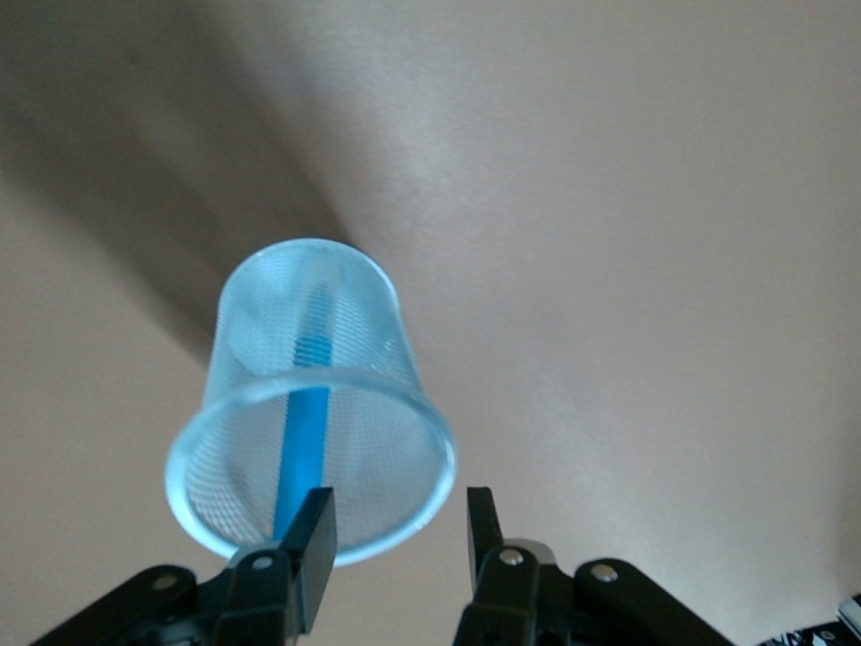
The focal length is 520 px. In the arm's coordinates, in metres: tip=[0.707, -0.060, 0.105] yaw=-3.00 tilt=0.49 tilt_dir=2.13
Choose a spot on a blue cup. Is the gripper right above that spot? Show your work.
Blue cup: pixel (311, 405)
Going straight down, the gripper lands at: (373, 392)
Offset right in the picture ≈ -0.024 m
Offset up in the picture ≈ 0.015 m (measured parallel to the ground, though from here the point appears below the landing spot)
Picture right, in the arm's axes = (cos(yaw), sin(yaw)) = (cos(-3.00), sin(-3.00)) = (-0.990, -0.141)
Picture up, in the arm's axes = (-sin(yaw), cos(yaw)) = (0.141, -0.990)
Move = offset right × picture right + offset up × picture up = -0.024 × (-0.990, -0.141) + 0.015 × (0.141, -0.990) = (0.026, -0.011) m
Target = tip + move = (0.707, -0.060) + (0.026, -0.011) = (0.733, -0.071) m
Distance to move = √(0.026² + (-0.011)²) = 0.028 m
Lined up (within 0.02 m)? 0.028 ≥ 0.02, so no
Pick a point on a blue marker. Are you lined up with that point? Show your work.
Blue marker: pixel (299, 451)
Going straight down, the gripper lands at: (373, 392)
Offset right in the picture ≈ -0.031 m
Offset up in the picture ≈ 0.005 m (measured parallel to the ground, though from here the point appears below the landing spot)
Picture right, in the arm's axes = (cos(yaw), sin(yaw)) = (cos(-3.00), sin(-3.00)) = (-0.990, -0.141)
Picture up, in the arm's axes = (-sin(yaw), cos(yaw)) = (0.141, -0.990)
Move = offset right × picture right + offset up × picture up = -0.031 × (-0.990, -0.141) + 0.005 × (0.141, -0.990) = (0.031, -0.001) m
Target = tip + move = (0.707, -0.060) + (0.031, -0.001) = (0.738, -0.061) m
Distance to move = √(0.031² + (-0.001)²) = 0.031 m
Lined up (within 0.02 m)? 0.031 ≥ 0.02, so no
